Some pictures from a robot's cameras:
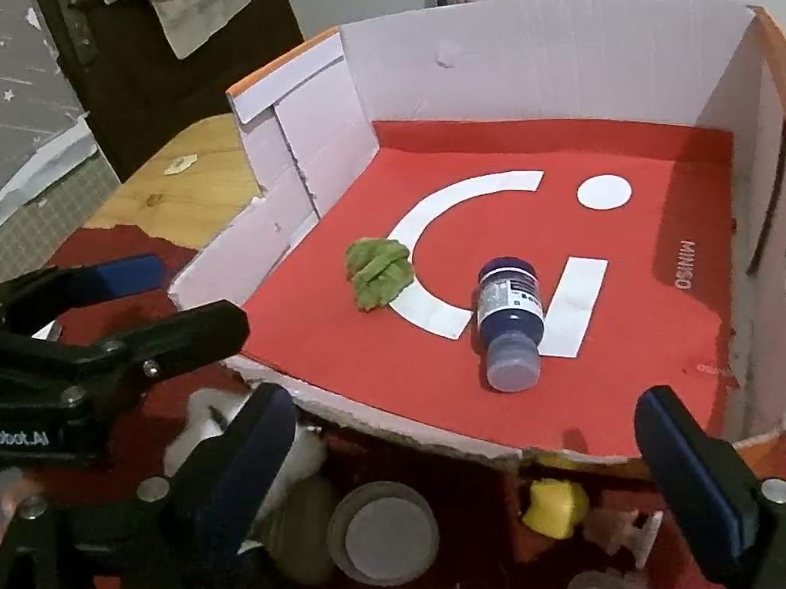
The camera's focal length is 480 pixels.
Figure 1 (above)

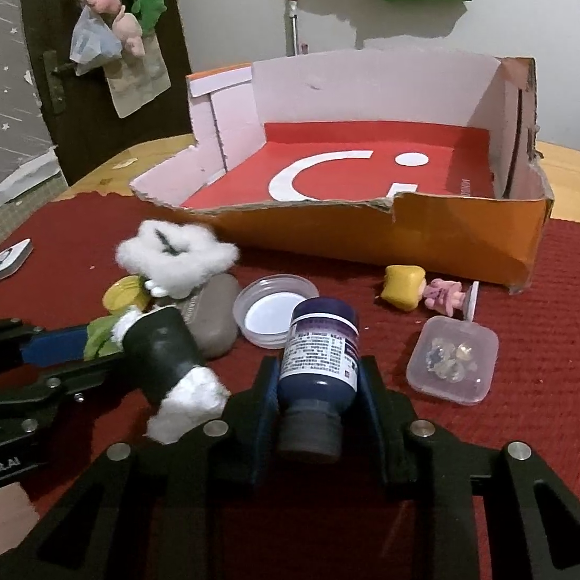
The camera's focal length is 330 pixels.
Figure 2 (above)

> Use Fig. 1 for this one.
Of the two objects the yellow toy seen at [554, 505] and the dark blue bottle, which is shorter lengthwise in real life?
the yellow toy
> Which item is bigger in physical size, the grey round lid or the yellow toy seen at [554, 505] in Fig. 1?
the grey round lid
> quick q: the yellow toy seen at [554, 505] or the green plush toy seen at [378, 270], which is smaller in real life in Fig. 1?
the yellow toy
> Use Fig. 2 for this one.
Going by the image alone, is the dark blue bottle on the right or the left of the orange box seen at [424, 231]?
left
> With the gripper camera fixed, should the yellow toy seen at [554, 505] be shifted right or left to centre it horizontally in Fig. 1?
left
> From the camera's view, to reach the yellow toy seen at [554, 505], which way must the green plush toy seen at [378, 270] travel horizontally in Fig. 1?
right
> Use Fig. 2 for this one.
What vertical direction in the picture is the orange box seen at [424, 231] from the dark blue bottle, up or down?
up
